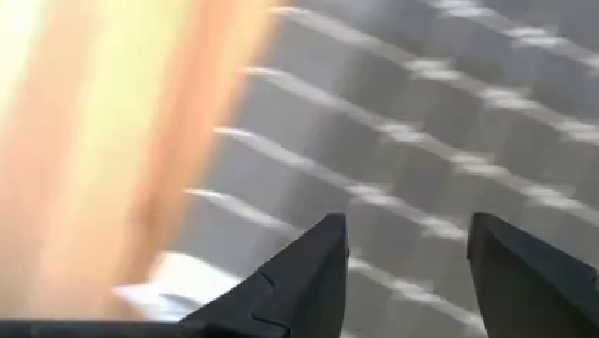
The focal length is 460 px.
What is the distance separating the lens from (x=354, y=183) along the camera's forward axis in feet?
0.69

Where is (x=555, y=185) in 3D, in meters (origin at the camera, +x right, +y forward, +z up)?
(0.110, 0.186, -0.007)

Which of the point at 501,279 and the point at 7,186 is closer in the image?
the point at 501,279

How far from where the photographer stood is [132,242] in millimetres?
239

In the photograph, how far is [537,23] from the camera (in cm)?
18.9

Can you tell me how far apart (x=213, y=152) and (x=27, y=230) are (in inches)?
4.33

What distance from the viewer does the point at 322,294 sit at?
77 mm

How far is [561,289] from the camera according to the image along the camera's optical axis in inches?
2.52

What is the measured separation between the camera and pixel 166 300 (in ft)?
0.76

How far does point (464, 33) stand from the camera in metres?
0.20

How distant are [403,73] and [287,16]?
0.204 feet

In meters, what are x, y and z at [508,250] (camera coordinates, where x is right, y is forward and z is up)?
(0.037, 0.078, -0.015)

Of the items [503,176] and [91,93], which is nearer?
[503,176]

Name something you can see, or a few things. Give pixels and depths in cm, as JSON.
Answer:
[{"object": "towel", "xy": [576, 83], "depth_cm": 18.4}]

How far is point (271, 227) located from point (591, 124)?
149 millimetres

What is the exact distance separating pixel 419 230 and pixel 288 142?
72 millimetres

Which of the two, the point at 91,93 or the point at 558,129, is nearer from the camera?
the point at 558,129

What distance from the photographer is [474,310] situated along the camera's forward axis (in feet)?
0.64
